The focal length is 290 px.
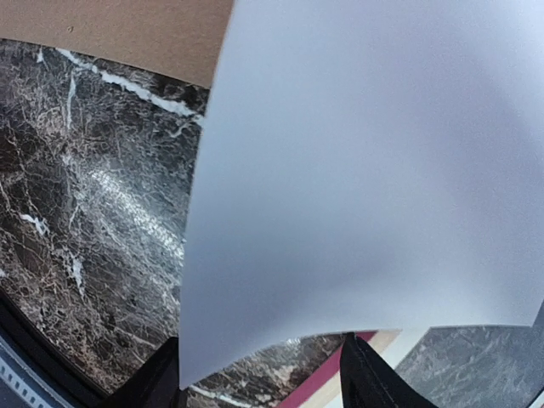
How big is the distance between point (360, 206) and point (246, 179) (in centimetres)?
6.1

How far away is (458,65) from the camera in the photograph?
13.3cm

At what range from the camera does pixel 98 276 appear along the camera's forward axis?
0.165 meters

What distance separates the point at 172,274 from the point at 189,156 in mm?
69

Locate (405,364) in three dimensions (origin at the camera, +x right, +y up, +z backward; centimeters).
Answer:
(10.3, -11.5, -17.2)

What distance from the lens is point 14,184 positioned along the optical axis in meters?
0.156

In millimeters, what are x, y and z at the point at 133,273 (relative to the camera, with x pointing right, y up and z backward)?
(-81, -42, -164)

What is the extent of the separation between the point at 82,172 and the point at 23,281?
0.111 meters

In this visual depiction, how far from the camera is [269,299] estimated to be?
0.516 ft

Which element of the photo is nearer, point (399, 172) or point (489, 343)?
point (399, 172)

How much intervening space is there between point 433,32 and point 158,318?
24.3cm

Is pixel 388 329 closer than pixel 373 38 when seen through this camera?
No

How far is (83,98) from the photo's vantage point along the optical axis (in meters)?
0.148

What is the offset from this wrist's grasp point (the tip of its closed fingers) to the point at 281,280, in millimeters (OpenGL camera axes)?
(9, 10, -61)

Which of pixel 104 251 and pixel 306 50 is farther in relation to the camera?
pixel 104 251

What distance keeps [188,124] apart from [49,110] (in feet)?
0.333

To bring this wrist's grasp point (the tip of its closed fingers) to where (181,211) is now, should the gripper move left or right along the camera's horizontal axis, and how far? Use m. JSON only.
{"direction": "left", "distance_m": 0.046}

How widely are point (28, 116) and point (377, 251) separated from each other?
241 millimetres

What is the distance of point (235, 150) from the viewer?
0.487ft

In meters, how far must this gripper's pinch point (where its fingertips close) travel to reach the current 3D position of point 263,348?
0.084

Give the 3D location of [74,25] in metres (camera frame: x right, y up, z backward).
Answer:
(-0.124, 0.117, -0.138)

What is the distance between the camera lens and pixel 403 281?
0.152 m

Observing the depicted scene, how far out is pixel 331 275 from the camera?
0.152 metres

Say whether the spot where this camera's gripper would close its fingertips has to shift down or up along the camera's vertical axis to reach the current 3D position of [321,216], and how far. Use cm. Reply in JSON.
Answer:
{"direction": "up", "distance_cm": 4.6}

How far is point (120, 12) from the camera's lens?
137mm
